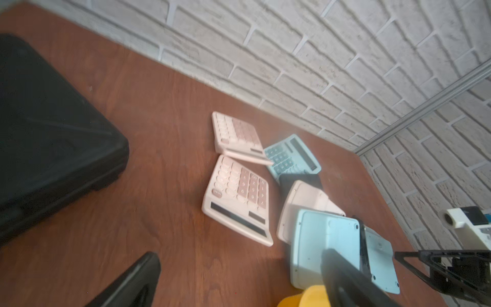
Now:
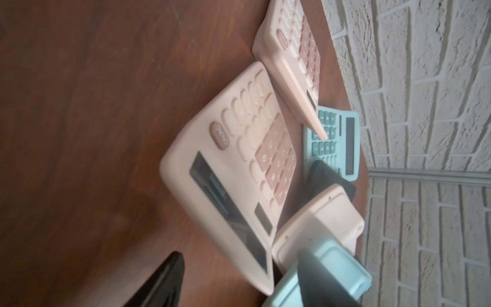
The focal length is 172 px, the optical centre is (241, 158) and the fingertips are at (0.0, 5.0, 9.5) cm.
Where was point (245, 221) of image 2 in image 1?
[246, 221]
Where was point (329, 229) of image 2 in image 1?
[302, 205]
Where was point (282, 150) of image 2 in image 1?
[253, 182]
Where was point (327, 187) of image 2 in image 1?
[291, 185]
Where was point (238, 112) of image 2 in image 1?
[220, 181]
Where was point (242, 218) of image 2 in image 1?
[244, 220]
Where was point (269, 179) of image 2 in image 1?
[250, 198]
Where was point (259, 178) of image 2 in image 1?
[244, 200]
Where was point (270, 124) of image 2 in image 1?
[239, 175]
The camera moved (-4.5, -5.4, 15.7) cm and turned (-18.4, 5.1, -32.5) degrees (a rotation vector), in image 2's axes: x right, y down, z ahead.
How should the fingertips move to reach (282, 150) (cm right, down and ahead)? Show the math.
Same point in image 1: (253, 182)
Lens distortion: small
Corrected for the turn = (253, 182) rotated by (18.4, -5.1, 32.5) degrees = (239, 128)
Disparity in x = 239 - 282 = -43 px
Pixels from centre = 239 - 241 = -2 px
Depth = (focal length * move right - pixels from centre * move ahead) / disparity = (172 * (-4.5) - (-2) * 15.7) / (-43) = (-774 - (-31.4)) / (-43) = -742.6 / (-43) = 17.3 cm
Right of the camera = (x - centre x) * depth / focal length = (282 - 241) * 17.3 / 172 = 4.1 cm
Down from the camera = (y - centre y) * depth / focal length = (150 - 158) * 17.3 / 172 = -0.8 cm
From the fingertips = (right, down, depth) - fingertips = (4.1, -0.8, 17.3) - (0.0, 5.0, 9.5) = (4.1, -5.8, 7.8) cm
Is that point where the fingertips would close? no
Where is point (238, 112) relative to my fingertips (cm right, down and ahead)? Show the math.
Same point in image 1: (220, 181)
Lens distortion: small, but non-square pixels can throw off triangulation
Depth by eye ≈ 12.5 cm
Right of the camera ≈ -0.3 cm
Down from the camera ≈ -3.1 cm
From the fingertips = (right, down, depth) - fingertips = (-0.3, -3.1, 12.5) - (0.0, 5.0, 9.5) = (-0.3, -8.1, 3.0) cm
Is that point where the fingertips would close? no
